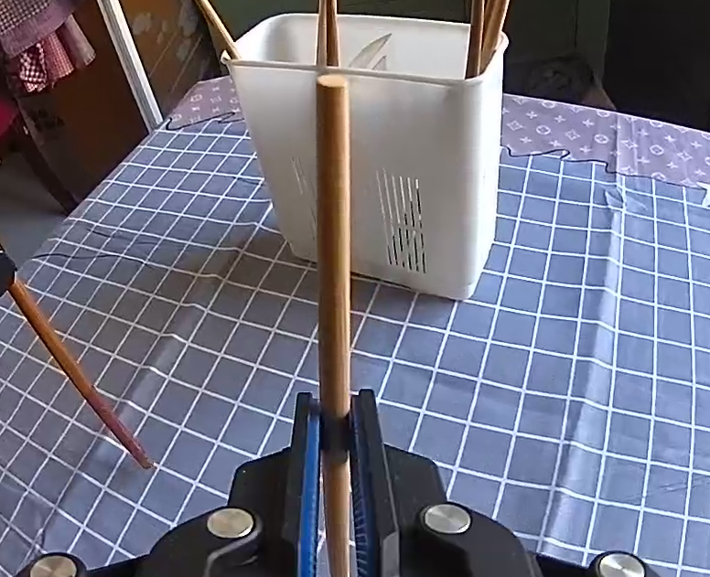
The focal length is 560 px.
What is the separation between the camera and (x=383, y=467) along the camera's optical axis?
0.297ft

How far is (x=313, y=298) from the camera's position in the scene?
1.208ft

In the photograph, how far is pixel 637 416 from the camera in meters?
0.280

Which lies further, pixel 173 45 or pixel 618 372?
pixel 173 45

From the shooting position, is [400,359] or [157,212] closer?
[400,359]

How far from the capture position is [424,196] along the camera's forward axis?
29.1 cm

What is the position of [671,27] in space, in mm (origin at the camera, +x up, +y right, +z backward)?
(604, 752, -1072)

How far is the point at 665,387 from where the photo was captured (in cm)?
28.8

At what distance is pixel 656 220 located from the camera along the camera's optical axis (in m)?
0.373

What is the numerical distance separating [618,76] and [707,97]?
539 mm

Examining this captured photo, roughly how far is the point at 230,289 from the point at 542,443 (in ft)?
0.747

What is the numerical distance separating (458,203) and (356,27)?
0.116m

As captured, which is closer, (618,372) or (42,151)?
(618,372)

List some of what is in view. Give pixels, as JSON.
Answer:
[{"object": "lighter chopstick", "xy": [336, 242]}]

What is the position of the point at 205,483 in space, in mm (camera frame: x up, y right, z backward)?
(-108, -82, -291)

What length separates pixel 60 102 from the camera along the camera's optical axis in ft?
4.456

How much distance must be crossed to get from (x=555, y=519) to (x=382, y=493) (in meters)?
0.209

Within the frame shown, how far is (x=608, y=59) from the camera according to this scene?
4.985 feet
